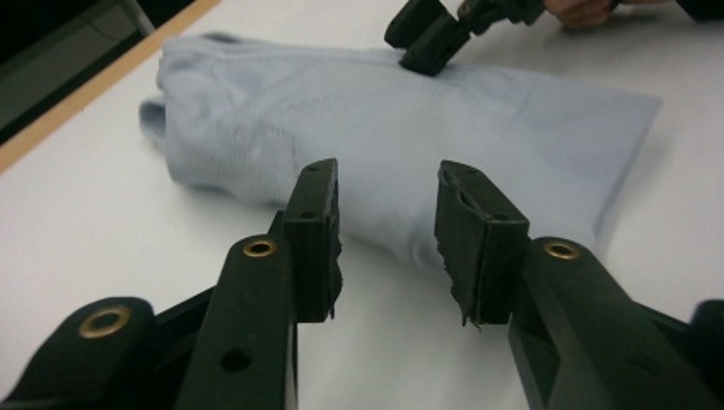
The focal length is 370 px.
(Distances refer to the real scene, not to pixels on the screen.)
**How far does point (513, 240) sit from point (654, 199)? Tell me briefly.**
14.8 cm or so.

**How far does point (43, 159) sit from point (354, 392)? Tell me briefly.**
33.5 cm or so.

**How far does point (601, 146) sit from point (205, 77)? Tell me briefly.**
22.7 cm or so.

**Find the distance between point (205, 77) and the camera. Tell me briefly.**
23.3 cm or so.

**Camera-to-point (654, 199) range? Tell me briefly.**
17.7 cm, roughly.

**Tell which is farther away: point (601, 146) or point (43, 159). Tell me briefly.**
The more distant is point (43, 159).

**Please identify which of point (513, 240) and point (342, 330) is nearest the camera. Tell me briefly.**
Point (513, 240).

